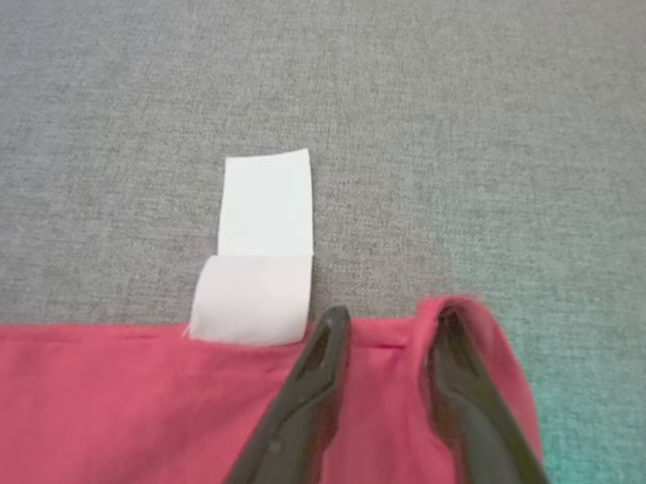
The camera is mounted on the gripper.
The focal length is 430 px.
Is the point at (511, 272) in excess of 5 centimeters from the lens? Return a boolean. true
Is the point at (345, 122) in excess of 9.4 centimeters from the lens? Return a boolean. true
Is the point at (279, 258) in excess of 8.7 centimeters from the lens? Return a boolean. true
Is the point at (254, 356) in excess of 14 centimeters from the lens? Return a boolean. false
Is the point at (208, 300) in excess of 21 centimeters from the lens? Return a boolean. false
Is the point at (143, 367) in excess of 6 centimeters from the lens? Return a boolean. true
